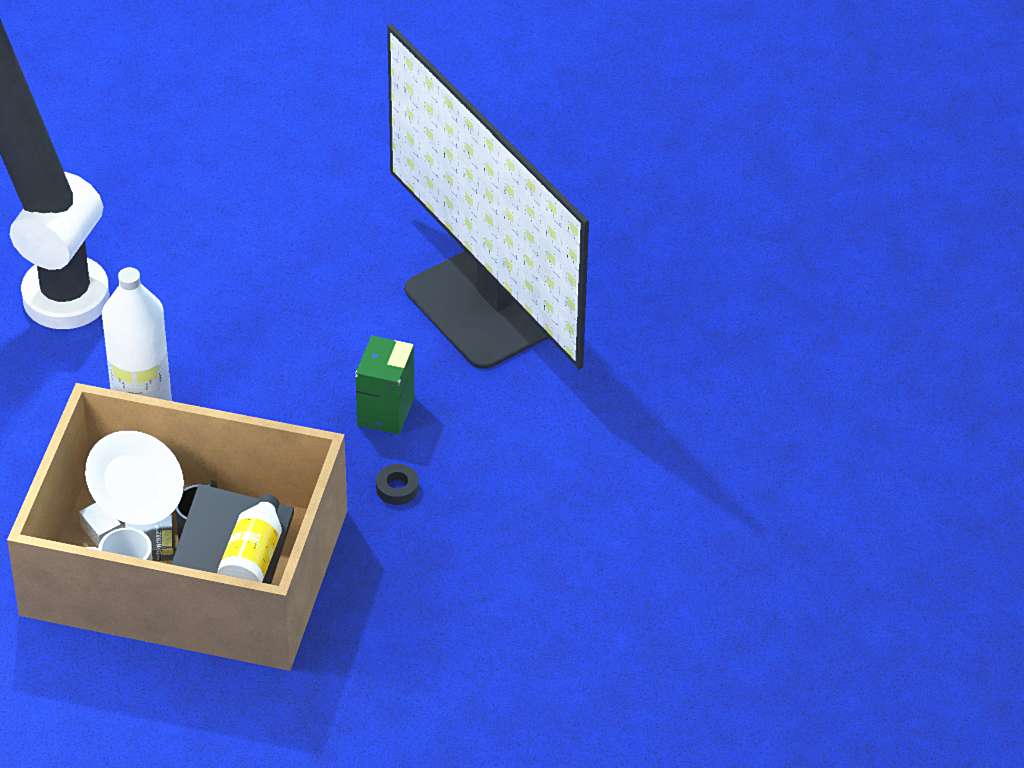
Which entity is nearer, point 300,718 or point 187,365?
point 300,718

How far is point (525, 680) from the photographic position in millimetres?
4828

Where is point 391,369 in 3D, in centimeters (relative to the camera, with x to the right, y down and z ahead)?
(-17.7, -2.1, 505.7)

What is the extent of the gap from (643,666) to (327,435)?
1.818 feet

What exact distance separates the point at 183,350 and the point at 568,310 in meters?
0.615

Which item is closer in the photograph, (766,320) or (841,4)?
(766,320)

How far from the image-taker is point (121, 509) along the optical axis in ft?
15.979

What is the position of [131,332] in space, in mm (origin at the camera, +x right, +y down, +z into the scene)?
(-544, -74, 4939)

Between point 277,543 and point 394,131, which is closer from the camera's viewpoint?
point 277,543

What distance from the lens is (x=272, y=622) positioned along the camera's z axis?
15.619 feet

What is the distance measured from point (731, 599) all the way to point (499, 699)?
37.7 centimetres

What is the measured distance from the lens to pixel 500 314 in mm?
5280

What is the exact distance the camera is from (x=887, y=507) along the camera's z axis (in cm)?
504.6

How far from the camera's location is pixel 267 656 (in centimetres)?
482.2

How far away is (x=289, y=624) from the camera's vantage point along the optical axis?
4.769m

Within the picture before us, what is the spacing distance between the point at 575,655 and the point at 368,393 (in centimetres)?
52.3

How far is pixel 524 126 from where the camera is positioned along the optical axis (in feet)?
18.274
